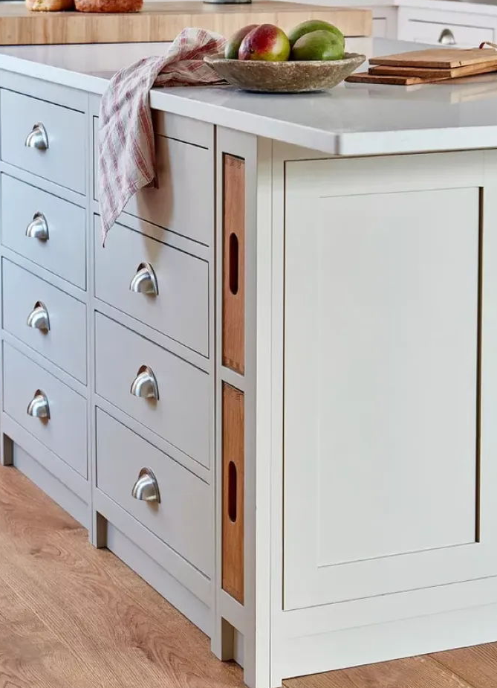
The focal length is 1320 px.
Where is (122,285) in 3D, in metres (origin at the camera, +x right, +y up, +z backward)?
(-0.21, 0.10, -2.22)

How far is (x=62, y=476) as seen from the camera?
2559 mm

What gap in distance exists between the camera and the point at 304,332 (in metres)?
1.81

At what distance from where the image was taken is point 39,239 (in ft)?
8.48

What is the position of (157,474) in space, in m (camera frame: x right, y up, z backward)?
(-0.15, -0.21, -2.13)

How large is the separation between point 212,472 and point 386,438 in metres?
0.26

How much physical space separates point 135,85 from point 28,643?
873mm

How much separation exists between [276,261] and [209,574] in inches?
20.1

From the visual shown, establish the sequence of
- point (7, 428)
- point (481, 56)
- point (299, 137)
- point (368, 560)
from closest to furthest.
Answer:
point (299, 137)
point (368, 560)
point (481, 56)
point (7, 428)

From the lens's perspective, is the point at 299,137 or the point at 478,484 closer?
the point at 299,137

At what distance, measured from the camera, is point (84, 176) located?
2.33 meters

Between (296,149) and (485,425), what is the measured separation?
51 cm

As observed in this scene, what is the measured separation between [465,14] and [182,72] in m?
2.58

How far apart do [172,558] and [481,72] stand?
969 mm

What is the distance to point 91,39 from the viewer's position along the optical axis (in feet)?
9.11

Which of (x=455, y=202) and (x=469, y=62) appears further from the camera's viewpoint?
(x=469, y=62)

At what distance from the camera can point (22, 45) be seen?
2.77 meters

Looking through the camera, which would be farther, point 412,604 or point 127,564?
point 127,564

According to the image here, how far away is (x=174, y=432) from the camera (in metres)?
2.05

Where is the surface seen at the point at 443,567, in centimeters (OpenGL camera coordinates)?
(29, -33, -195)

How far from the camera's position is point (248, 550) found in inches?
72.3

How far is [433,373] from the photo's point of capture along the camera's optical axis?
1.90m

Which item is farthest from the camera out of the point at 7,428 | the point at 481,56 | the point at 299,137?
the point at 7,428
